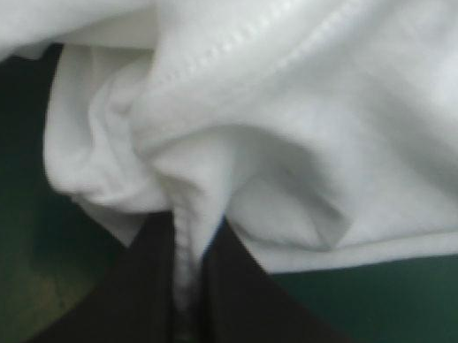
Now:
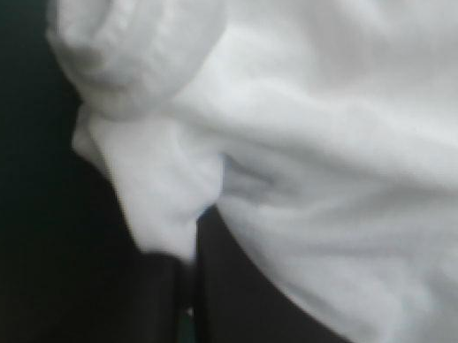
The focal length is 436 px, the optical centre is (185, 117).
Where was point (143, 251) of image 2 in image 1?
on the gripper
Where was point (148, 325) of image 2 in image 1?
on the gripper
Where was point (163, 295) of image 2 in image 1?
on the gripper
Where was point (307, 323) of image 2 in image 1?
on the gripper
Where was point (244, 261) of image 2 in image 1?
on the gripper
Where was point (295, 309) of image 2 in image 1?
on the gripper
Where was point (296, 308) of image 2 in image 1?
on the gripper
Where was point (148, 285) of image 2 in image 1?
on the gripper
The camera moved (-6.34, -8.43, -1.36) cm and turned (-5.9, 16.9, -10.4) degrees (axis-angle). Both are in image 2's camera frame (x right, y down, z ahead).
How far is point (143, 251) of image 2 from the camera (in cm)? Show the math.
Same point in image 1: it moves with the camera, so can't triangulate
Depth ~ 8.8 cm
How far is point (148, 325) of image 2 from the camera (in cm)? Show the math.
Same point in image 1: it moves with the camera, so can't triangulate
Depth ~ 6.4 cm
